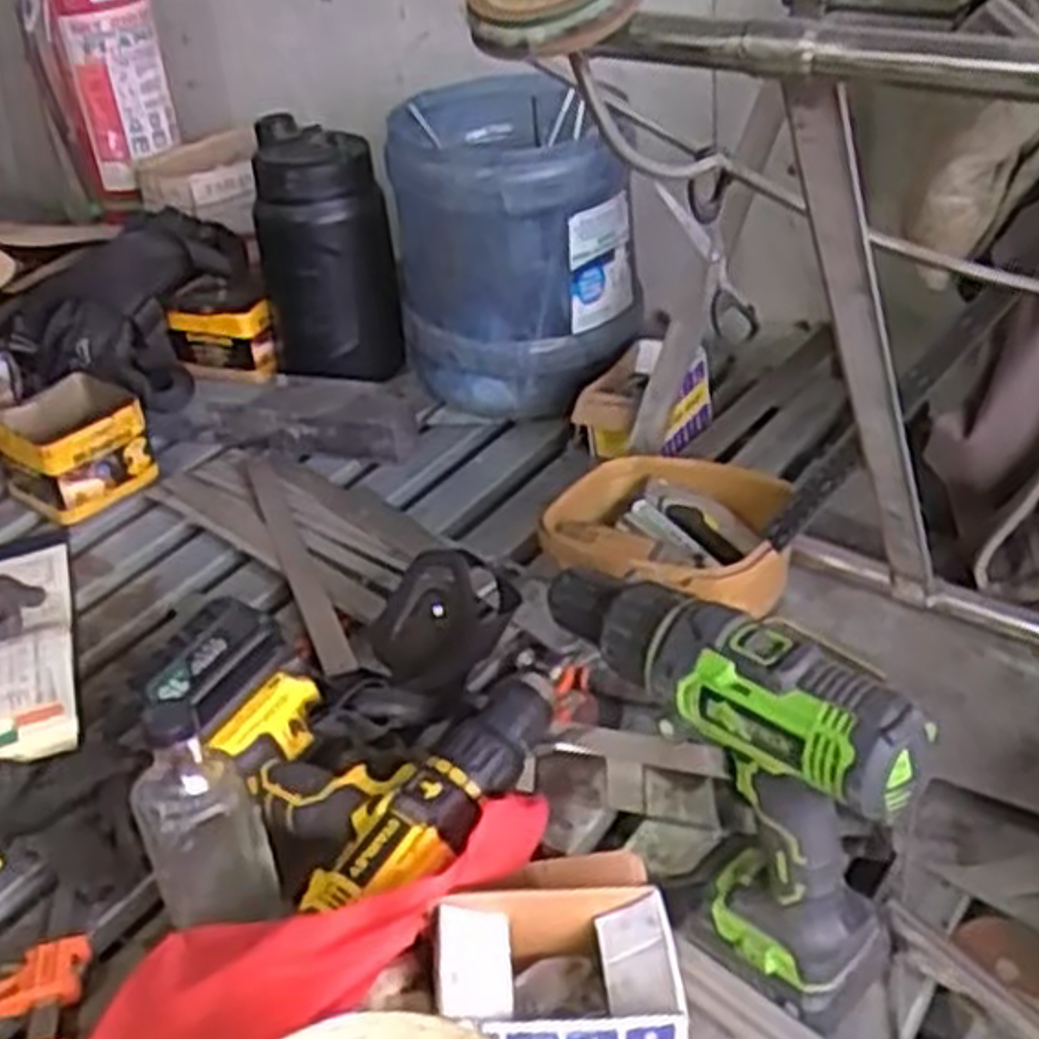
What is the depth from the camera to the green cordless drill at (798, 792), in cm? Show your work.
Edge pixels: (612, 577), (828, 1031)
Actual size parallel to the image plane ≈ 27.9 cm
Size in pixels = √((828 − 612)² + (1031 − 577)²) = 503 px
Focal length ≈ 1260 px
Depth = focal length × actual size / size in pixels = 1260 × 27.9 / 503 = 69.9 cm
